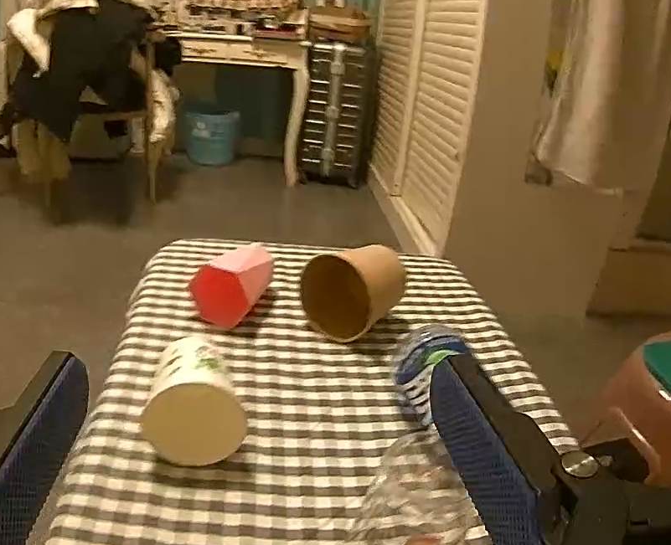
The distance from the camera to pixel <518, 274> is 154 cm.
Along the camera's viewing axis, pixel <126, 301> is 138 cm out.
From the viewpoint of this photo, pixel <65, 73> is 140 cm away.
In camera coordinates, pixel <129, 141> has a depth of 232 cm.
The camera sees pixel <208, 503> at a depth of 30 cm.
